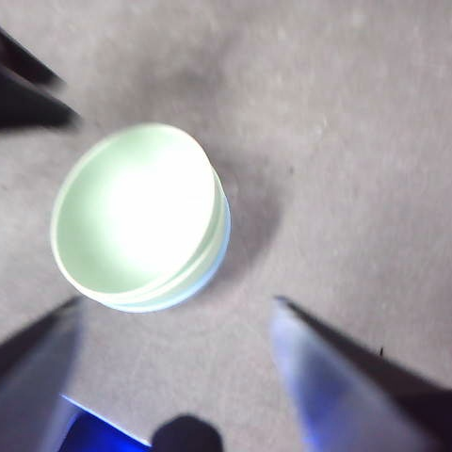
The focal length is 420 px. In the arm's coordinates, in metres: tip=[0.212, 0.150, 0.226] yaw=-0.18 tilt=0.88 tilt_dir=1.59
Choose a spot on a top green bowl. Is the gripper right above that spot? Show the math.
Top green bowl: pixel (133, 211)
Spot straight below the gripper: (241, 389)
Error right in the image ≈ -0.071 m
Error up in the image ≈ 0.123 m
Image right, in the arm's axes = (cos(yaw), sin(yaw)) = (cos(-0.18), sin(-0.18)) = (0.984, -0.179)
Image up, in the arm's axes = (-sin(yaw), cos(yaw)) = (0.179, 0.984)
Move = error right × image right + error up × image up = -0.071 × (0.984, -0.179) + 0.123 × (0.179, 0.984) = (-0.048, 0.134) m
Goal = tip + move = (0.212, 0.150) + (-0.048, 0.134) = (0.164, 0.284) m
Distance to move = √((-0.048)² + 0.134²) = 0.142 m
Lined up (within 0.02 m)? 0.142 ≥ 0.02, so no
